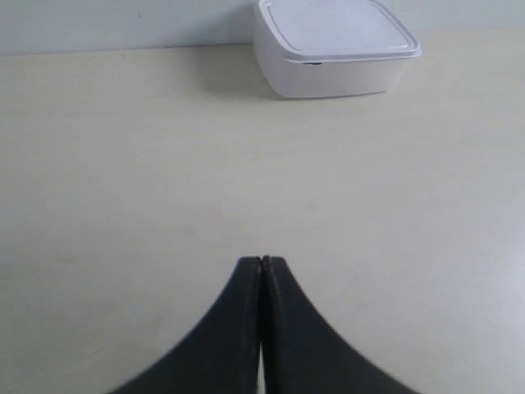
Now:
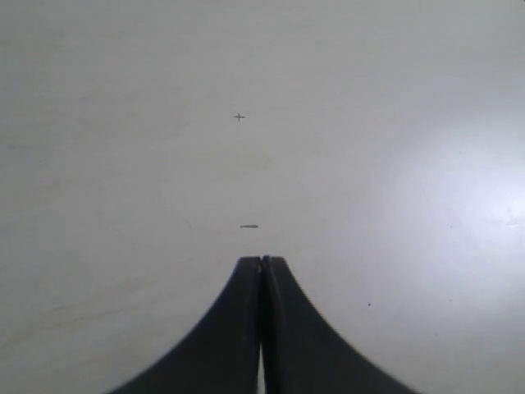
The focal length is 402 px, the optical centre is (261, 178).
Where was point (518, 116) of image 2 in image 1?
out of view
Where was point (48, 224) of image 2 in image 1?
out of view
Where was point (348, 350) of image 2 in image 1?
on the gripper
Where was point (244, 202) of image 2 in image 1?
out of view
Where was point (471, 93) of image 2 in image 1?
out of view
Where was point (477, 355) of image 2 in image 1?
out of view
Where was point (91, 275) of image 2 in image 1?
out of view
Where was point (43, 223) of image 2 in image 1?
out of view
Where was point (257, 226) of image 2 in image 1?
out of view
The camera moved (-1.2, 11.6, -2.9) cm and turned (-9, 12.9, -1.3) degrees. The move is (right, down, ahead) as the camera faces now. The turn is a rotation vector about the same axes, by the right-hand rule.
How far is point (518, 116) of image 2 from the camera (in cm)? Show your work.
Same point in image 1: out of view, so can't triangulate
Depth ≈ 53.3 cm
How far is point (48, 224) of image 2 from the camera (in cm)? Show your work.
Same point in image 1: out of view, so can't triangulate
Depth ≈ 25.2 cm
